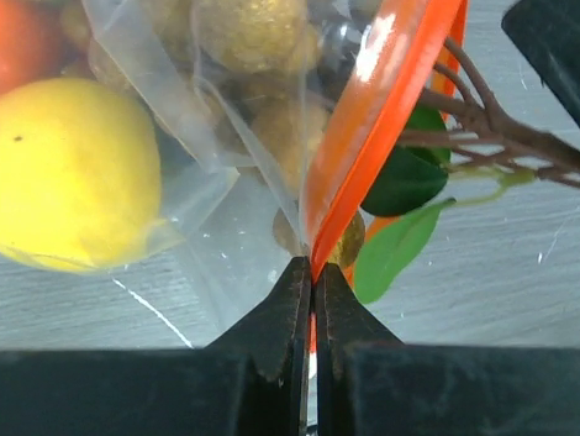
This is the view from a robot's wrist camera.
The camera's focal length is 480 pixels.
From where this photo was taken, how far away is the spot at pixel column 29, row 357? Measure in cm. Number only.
3.6
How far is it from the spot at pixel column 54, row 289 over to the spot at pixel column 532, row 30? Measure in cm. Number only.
27.3
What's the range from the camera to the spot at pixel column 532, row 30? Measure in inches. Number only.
3.8
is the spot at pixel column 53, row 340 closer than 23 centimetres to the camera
no
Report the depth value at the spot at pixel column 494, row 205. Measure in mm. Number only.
374
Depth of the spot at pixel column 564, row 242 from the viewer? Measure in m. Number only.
0.405
